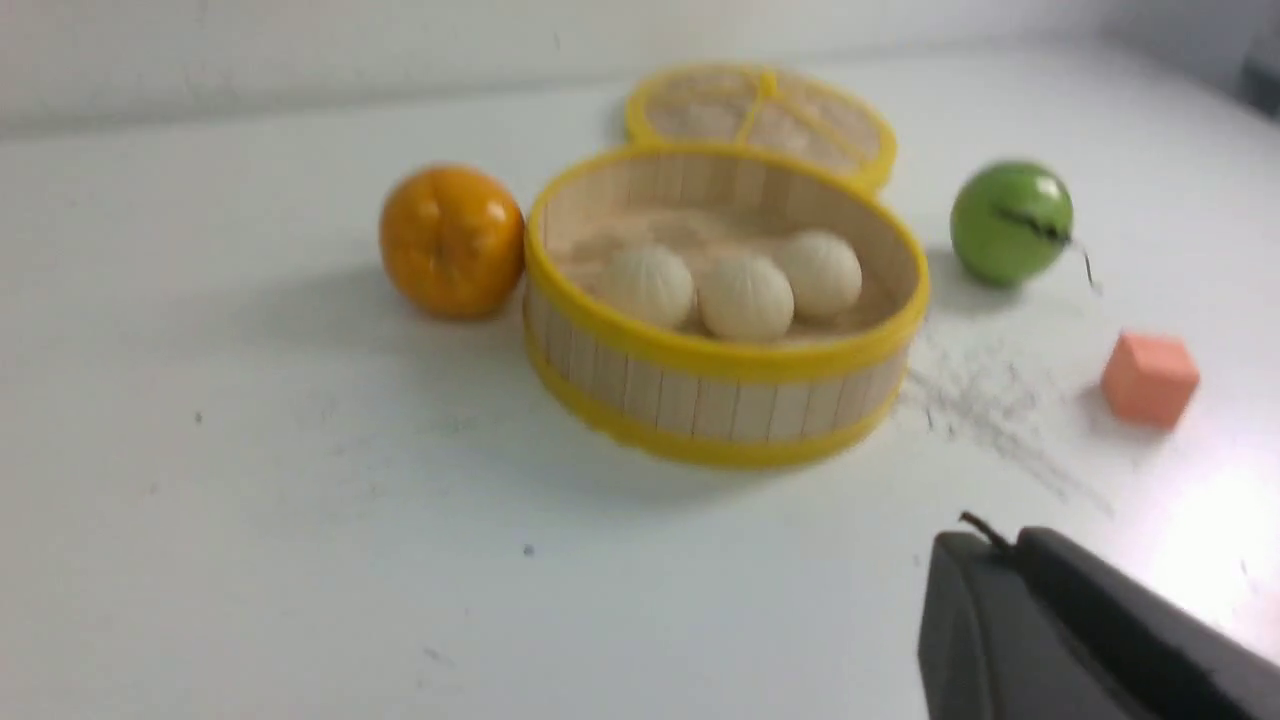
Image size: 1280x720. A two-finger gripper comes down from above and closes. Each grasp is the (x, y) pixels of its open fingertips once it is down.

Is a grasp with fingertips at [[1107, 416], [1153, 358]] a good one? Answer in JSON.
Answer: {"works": true}

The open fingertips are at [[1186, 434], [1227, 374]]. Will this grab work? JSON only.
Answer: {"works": false, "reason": "slips"}

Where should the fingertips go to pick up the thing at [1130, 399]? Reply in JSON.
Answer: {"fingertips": [[1073, 380], [1206, 400]]}

